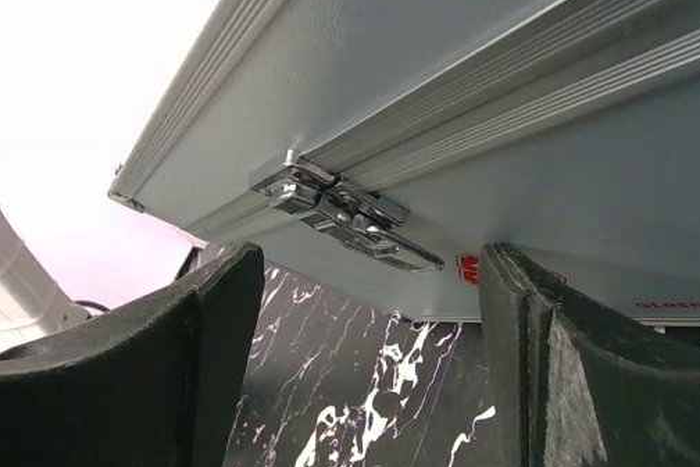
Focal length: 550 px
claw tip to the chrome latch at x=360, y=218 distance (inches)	0.4
